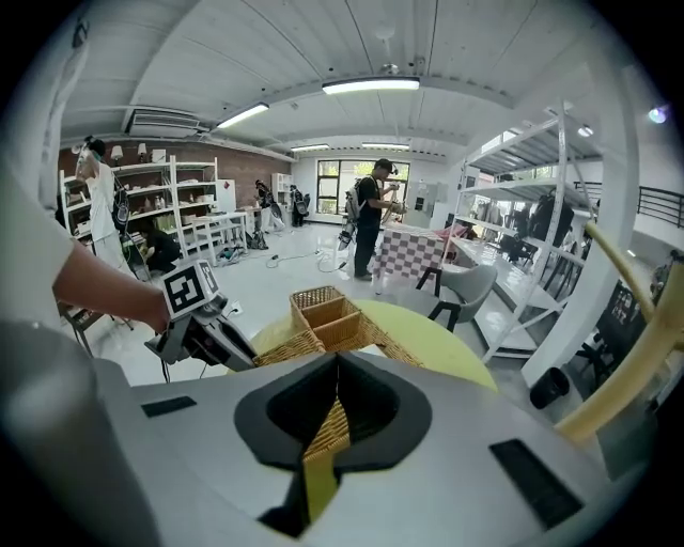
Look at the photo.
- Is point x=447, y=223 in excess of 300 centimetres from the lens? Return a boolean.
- true
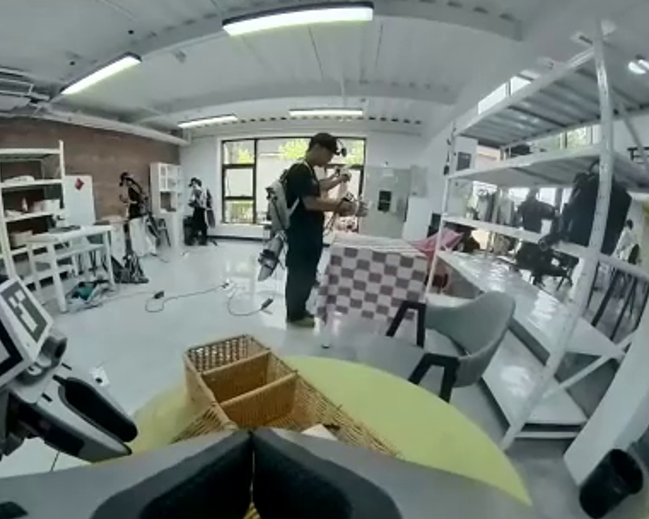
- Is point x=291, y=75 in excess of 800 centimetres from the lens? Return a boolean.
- false
